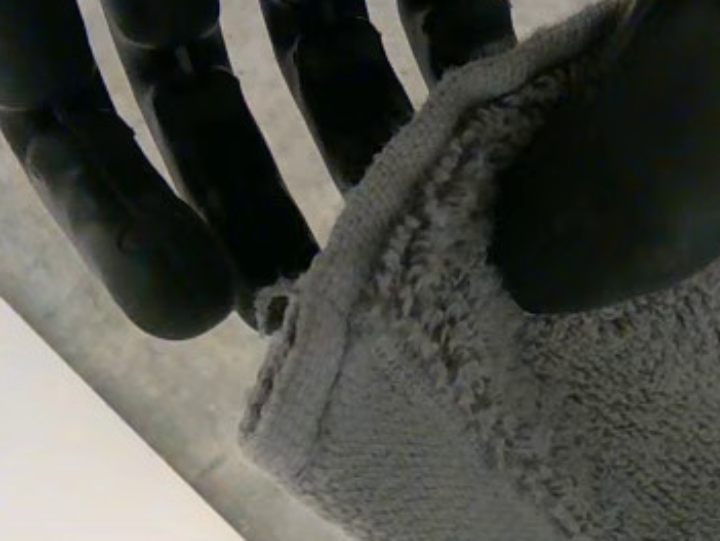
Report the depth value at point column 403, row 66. Roughly 64.2 cm
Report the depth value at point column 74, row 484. Roughly 53.4 cm
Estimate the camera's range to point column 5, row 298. Roughly 66.3 cm
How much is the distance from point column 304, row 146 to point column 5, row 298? Roughly 27.0 cm
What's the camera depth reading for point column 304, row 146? Roughly 64.8 cm
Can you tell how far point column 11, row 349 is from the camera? Roughly 60.9 cm
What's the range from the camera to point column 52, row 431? Roughly 56.6 cm
